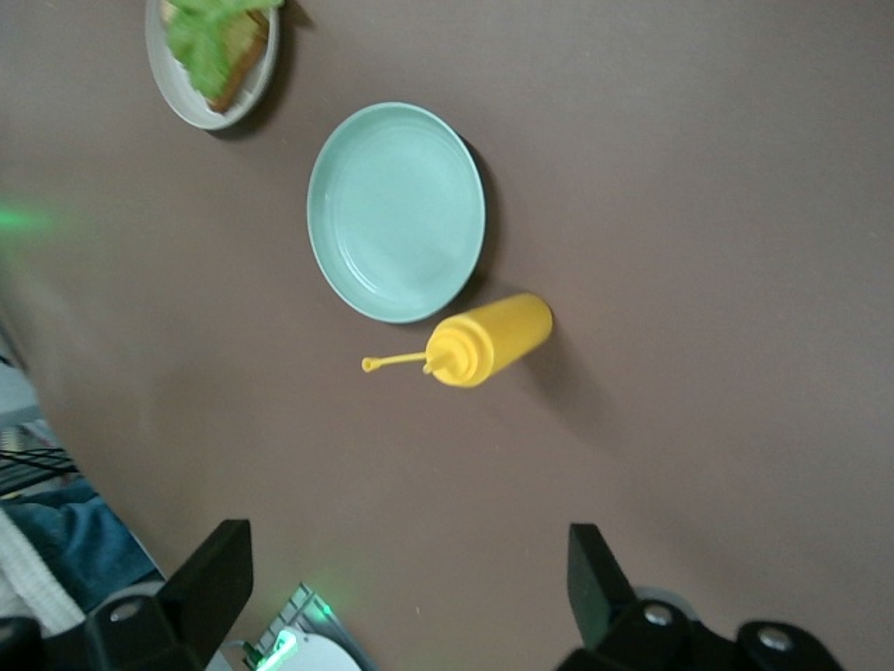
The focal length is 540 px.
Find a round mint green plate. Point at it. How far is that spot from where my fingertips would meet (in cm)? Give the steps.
Where the fingertips would meet: pixel (415, 534), depth ≈ 16.4 cm
Round mint green plate: pixel (396, 195), depth ≈ 51.6 cm
Ahead = object depth - fingertip depth = 51.6 - 16.4 = 35.2 cm
Right of the fingertips ≈ -4.1 cm
Down from the fingertips ≈ -19.6 cm
Total distance = √(ahead² + right² + down²) = √(35.2² + (-4.1)² + (-19.6)²) = 40.5 cm
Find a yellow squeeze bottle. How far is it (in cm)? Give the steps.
Pixel: (479, 341)
Opposite edges: (446, 319), (477, 383)
Apparent span = √((477 - 446)² + (383 - 319)²) = 71 px
Physical span ≈ 4.8 cm
Depth = focal length × physical span / apparent span = 540 × 4.8 / 71 = 36.5 cm
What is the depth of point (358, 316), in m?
0.573
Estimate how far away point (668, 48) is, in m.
0.385
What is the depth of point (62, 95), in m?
0.766
